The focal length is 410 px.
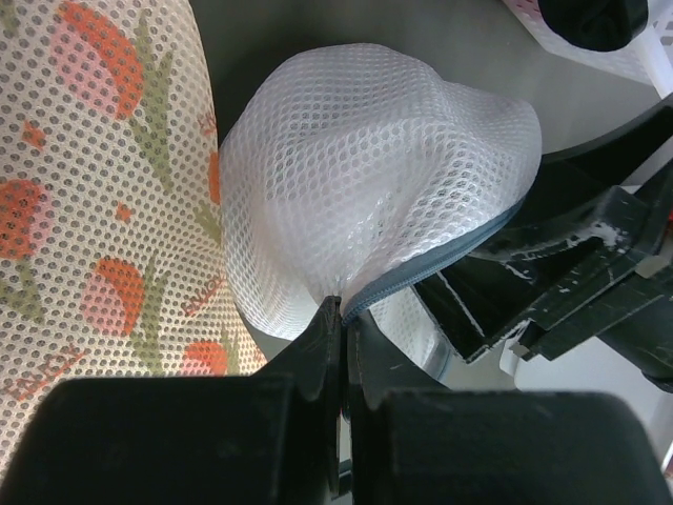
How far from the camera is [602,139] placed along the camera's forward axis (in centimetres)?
18.6

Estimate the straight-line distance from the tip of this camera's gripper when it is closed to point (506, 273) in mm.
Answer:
68

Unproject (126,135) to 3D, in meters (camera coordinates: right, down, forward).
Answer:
(-0.067, -0.037, 0.127)

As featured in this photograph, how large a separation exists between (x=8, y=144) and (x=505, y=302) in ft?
0.587

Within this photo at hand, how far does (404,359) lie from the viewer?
0.090m

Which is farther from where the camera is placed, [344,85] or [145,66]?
[344,85]

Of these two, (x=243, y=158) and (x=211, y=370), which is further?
(x=211, y=370)

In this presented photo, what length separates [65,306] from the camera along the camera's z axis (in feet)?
0.415

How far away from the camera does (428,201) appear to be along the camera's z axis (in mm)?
126

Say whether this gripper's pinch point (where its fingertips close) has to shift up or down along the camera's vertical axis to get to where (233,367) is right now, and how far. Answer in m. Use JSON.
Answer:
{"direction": "down", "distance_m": 0.033}

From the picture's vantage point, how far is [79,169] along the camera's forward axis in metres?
0.119

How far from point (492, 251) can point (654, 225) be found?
5.1cm

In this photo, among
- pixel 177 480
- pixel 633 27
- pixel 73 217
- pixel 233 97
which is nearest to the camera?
pixel 177 480

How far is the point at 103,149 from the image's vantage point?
12.3 cm

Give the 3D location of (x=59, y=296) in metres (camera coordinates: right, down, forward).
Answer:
(-0.087, 0.013, 0.125)

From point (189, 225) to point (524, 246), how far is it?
12.0cm

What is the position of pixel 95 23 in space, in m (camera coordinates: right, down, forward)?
(-0.069, -0.064, 0.113)

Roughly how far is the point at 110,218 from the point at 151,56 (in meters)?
0.052

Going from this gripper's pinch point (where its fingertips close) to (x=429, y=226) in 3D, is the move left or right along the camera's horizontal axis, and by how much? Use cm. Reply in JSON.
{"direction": "right", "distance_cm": 2.5}

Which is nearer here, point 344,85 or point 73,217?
point 73,217

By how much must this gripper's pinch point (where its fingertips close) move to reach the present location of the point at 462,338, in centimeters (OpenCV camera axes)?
(5.4, 2.0, 3.7)

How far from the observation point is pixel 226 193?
0.160 metres

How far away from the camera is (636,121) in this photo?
174 millimetres

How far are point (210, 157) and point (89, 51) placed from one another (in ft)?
0.151

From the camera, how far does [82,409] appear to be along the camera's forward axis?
3.3 cm

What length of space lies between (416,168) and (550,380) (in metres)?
0.377

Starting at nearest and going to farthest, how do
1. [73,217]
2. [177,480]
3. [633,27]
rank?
[177,480]
[73,217]
[633,27]
